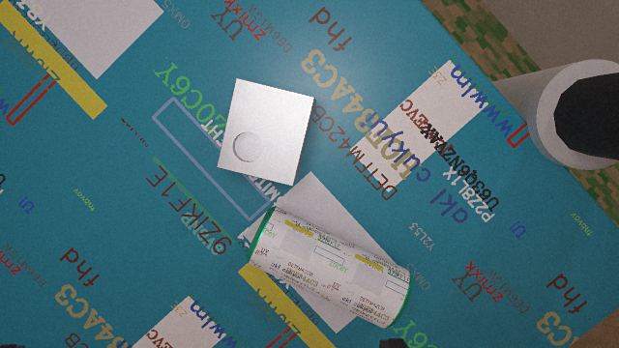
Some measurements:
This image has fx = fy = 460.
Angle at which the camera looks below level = 83 degrees
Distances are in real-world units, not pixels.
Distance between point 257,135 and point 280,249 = 0.092 m
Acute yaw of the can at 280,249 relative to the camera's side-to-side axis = 26 degrees
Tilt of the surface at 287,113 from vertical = 90 degrees
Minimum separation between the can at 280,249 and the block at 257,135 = 0.026 m
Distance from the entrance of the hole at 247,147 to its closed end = 0.008 m
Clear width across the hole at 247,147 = 0.023 m
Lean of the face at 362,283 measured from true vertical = 75 degrees
